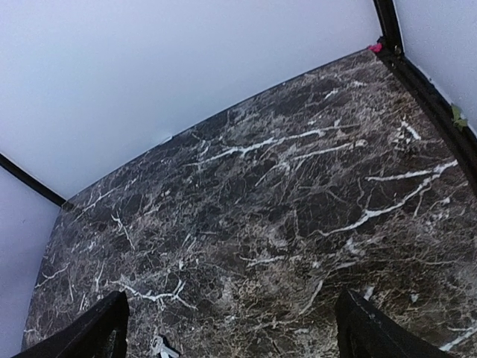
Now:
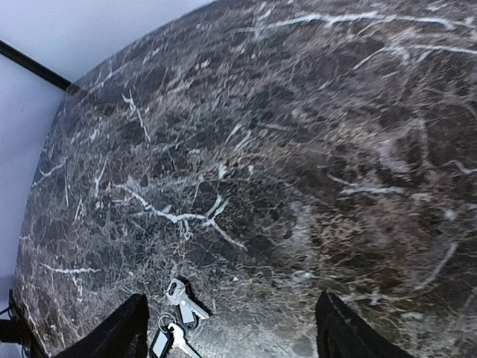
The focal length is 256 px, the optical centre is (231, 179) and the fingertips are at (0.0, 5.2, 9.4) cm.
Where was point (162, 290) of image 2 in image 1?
[149, 346]
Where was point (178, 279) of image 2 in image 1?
[158, 336]
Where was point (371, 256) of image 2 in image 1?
[268, 299]
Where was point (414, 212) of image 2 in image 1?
[291, 268]
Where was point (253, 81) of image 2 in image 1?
[197, 204]
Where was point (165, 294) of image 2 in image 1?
[151, 348]
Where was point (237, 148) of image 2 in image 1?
[188, 249]
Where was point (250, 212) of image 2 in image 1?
[198, 287]
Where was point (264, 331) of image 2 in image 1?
out of view
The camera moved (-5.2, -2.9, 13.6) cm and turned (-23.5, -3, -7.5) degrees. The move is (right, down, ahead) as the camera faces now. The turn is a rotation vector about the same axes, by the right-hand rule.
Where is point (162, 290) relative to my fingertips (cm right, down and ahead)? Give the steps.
Same point in image 1: (149, 346)
Lens distortion: too large to triangulate
Depth ≈ 23.6 cm
Right of the camera ≈ -6.9 cm
Down from the camera ≈ 11.2 cm
From the fingertips = (right, down, depth) - fingertips = (-6.9, 11.2, 23.6) - (0.0, 5.2, 9.4) = (-6.9, 6.0, 14.2) cm
Would closing now pinch that exact spot? no
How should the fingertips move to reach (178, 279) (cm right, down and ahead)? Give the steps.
Same point in image 1: (158, 336)
Lens distortion: too large to triangulate
Depth ≈ 23.0 cm
Right of the camera ≈ -5.0 cm
Down from the camera ≈ 9.7 cm
From the fingertips = (right, down, depth) - fingertips = (-5.0, 9.7, 23.0) - (0.0, 5.2, 9.4) = (-5.0, 4.5, 13.6) cm
Would closing now pinch that exact spot? no
